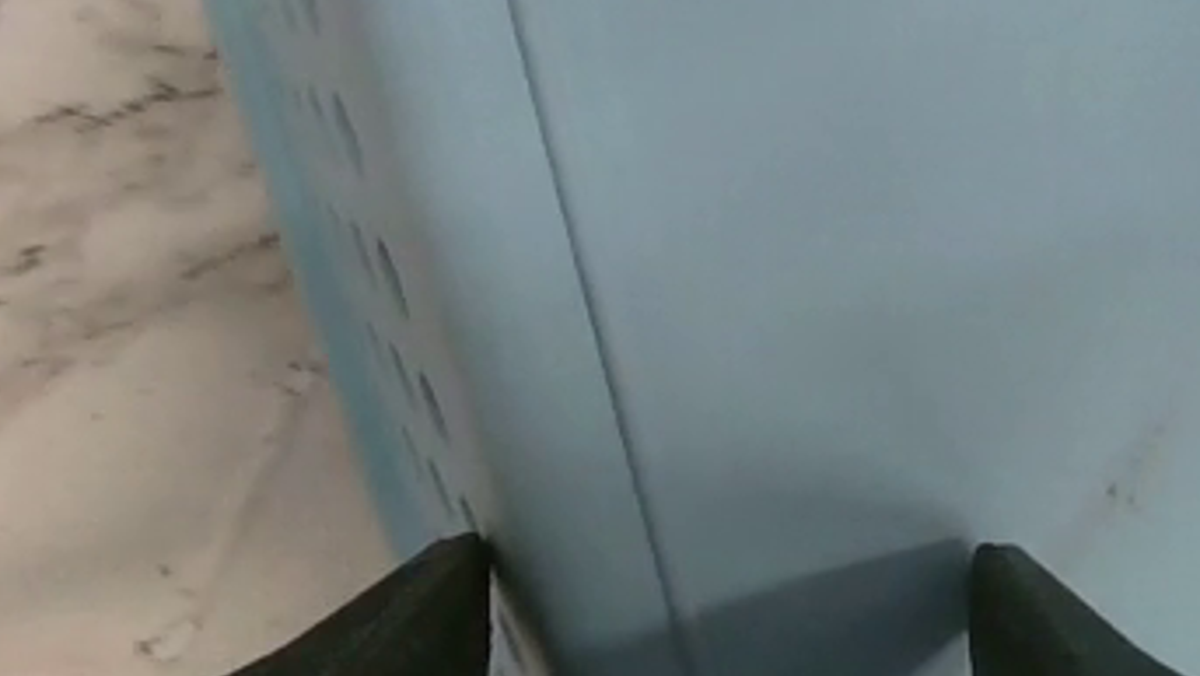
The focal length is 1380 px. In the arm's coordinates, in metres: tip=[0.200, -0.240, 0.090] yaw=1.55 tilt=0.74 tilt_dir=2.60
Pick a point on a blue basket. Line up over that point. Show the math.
Blue basket: at (904, 50)
Spot straight below the gripper: (726, 572)
Offset right in the picture: about 0.015 m
Offset up in the picture: about 0.055 m
Picture right, in the arm's axes = (cos(yaw), sin(yaw)) = (cos(1.55), sin(1.55)) = (0.021, 1.000)
Picture up, in the arm's axes = (-sin(yaw), cos(yaw)) = (-1.000, 0.021)
Move = offset right * picture right + offset up * picture up = 0.015 * (0.021, 1.000) + 0.055 * (-1.000, 0.021) = (-0.055, 0.016) m
Target = tip + move = (0.200, -0.240) + (-0.055, 0.016) = (0.145, -0.224) m
Length of the move = sqrt((-0.055)^2 + 0.016^2) = 0.057 m
Lined up to begin with (within 0.02 m)? 0.057 >= 0.02, so no
